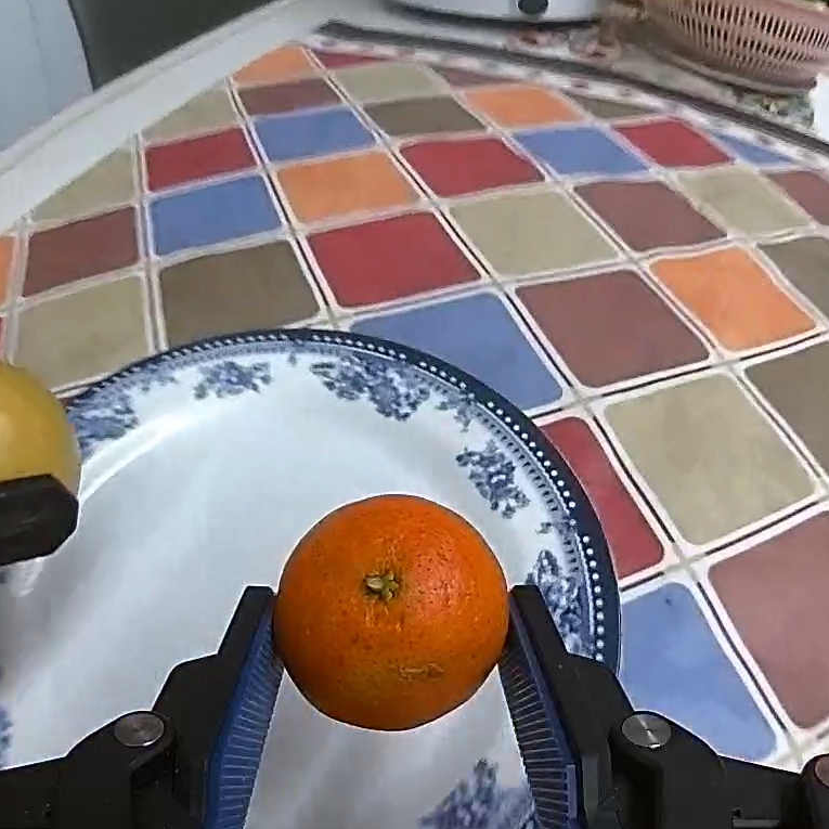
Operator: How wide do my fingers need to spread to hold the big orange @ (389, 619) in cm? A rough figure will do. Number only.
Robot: 4
